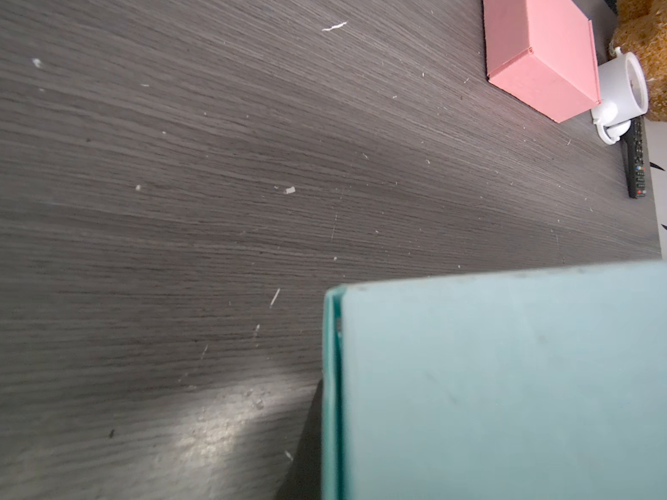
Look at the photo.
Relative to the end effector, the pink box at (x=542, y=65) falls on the right.
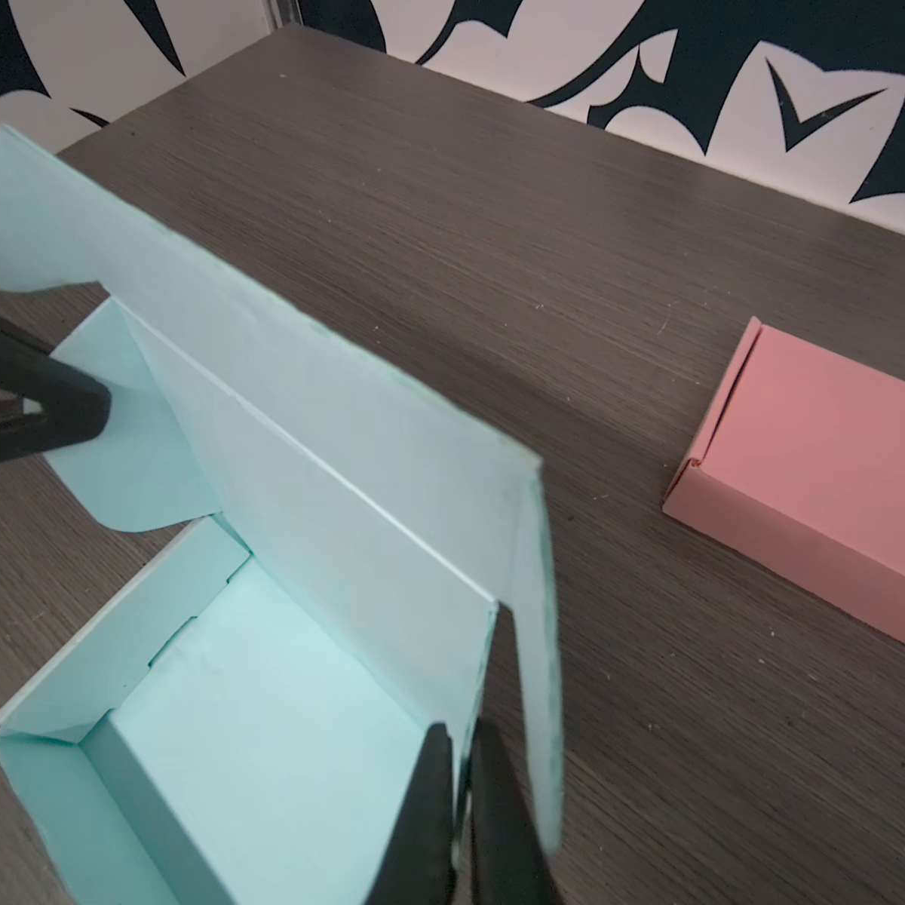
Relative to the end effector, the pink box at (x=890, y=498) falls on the right.
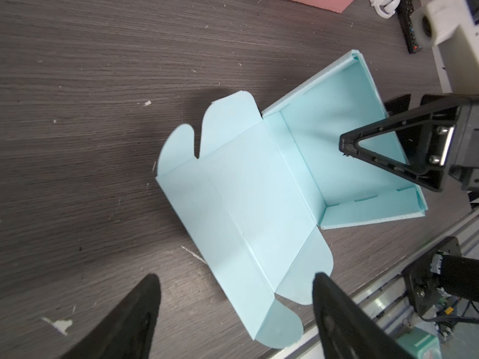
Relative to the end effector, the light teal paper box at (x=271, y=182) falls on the right.
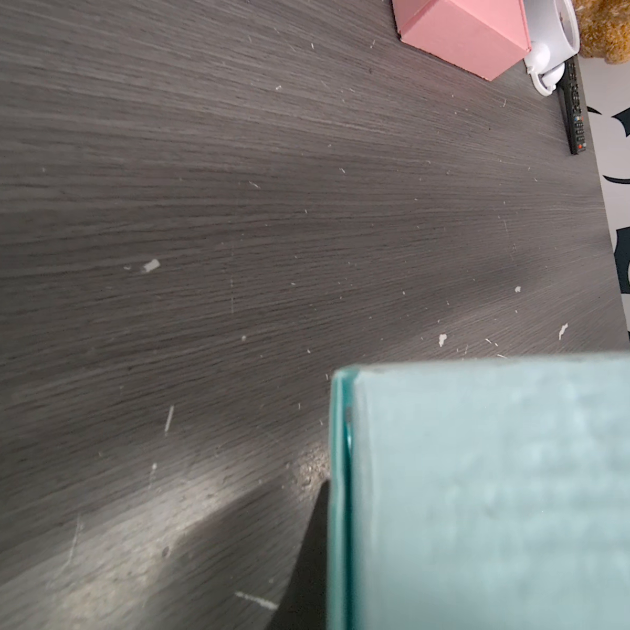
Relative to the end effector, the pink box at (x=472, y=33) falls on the right.
